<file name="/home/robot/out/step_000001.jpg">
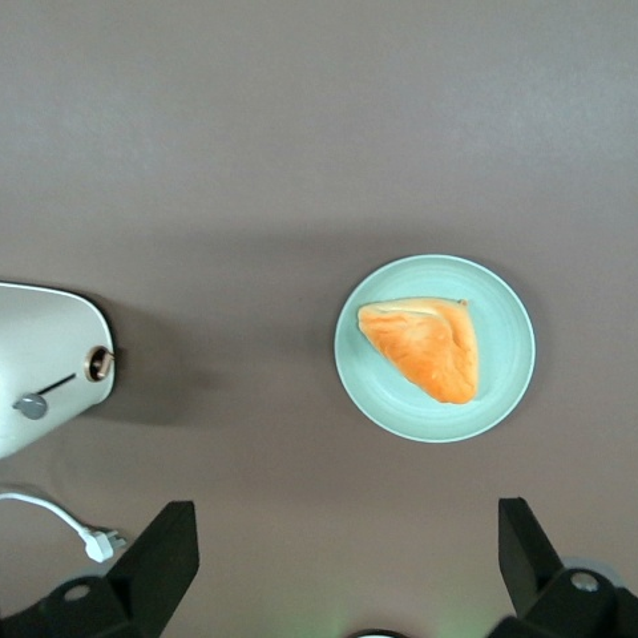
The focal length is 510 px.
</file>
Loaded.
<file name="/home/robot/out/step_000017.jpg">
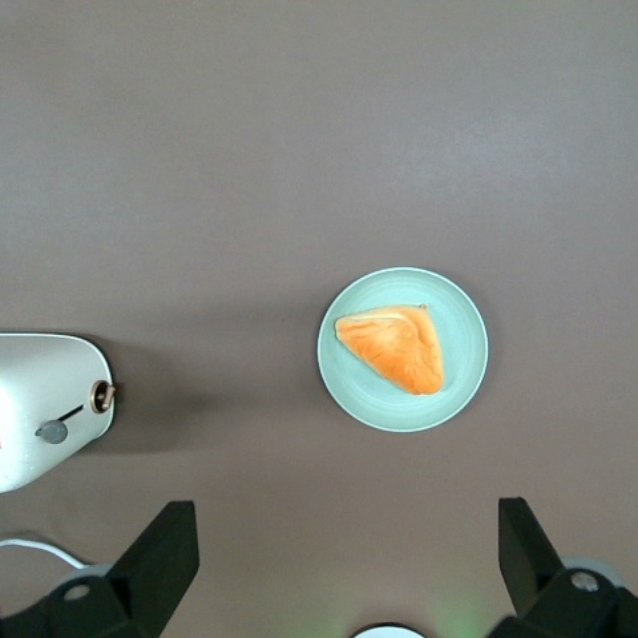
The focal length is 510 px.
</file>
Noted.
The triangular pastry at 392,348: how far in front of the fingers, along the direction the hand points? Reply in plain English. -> The forward offset of the triangular pastry at 392,348 from the gripper's fingertips along the gripper's pointing direction is 426 millimetres.
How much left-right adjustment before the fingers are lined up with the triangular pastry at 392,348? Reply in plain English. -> The TCP must translate sideways to align with the triangular pastry at 392,348, by 16 millimetres to the right.
